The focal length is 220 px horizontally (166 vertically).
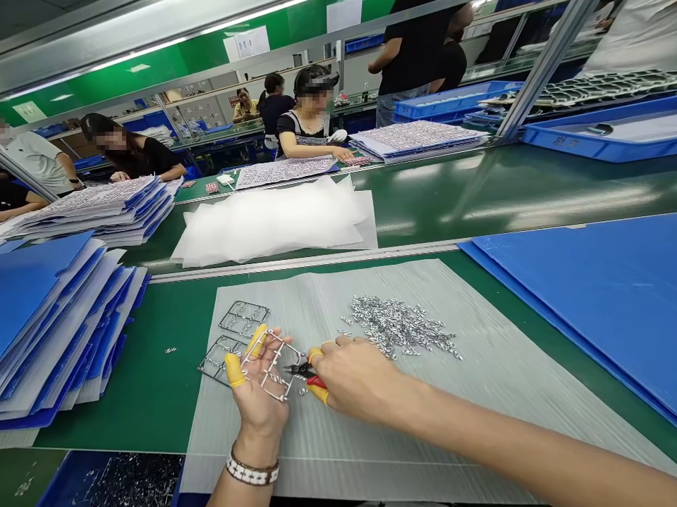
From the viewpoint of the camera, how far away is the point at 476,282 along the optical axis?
21.78 inches

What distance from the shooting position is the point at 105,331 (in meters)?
0.33

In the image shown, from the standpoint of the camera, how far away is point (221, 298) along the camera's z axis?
462mm

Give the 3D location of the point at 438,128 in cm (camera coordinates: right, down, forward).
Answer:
(43.2, -77.2, 123.0)

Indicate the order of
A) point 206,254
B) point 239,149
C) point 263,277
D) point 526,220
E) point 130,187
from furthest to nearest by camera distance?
1. point 239,149
2. point 526,220
3. point 130,187
4. point 206,254
5. point 263,277

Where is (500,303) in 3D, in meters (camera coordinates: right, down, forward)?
(0.267, 0.117, 0.515)

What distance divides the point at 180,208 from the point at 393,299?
102.1cm

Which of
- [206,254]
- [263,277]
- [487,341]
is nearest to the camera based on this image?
[487,341]

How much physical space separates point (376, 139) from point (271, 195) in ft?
2.36

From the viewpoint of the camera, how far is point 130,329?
1.285ft

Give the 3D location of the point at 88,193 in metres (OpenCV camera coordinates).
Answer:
(-1.114, -0.373, 0.682)

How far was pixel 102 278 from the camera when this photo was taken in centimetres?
33.8

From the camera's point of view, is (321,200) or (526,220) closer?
(321,200)

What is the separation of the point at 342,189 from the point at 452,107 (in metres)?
1.08

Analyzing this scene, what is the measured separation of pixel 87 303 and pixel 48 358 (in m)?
0.13

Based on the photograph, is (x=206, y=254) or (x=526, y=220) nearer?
(x=206, y=254)

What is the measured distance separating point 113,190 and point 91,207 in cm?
17.3

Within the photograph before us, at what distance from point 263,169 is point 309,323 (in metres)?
1.10

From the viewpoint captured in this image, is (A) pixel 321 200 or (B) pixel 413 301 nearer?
(B) pixel 413 301

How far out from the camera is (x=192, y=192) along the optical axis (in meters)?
1.01

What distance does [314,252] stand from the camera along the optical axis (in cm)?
59.5

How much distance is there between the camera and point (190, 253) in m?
0.57

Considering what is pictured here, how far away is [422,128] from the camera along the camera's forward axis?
1.25 m
